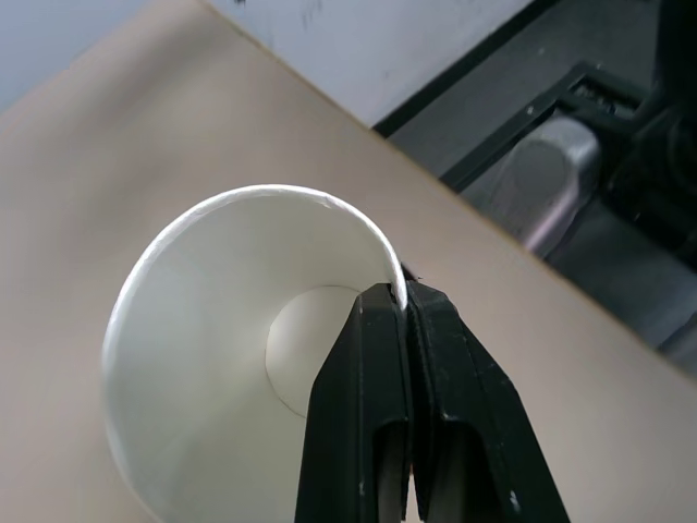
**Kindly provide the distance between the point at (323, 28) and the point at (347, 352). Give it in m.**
About 0.911 meters apart.

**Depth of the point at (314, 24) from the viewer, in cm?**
Its depth is about 82.2 centimeters.

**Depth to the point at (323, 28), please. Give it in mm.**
The camera is 842 millimeters from the point at (323, 28).

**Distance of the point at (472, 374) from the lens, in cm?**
Around 6.4 centimeters.

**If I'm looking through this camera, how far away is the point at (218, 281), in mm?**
The camera is 117 millimeters from the point at (218, 281).

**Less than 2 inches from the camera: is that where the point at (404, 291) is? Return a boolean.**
False

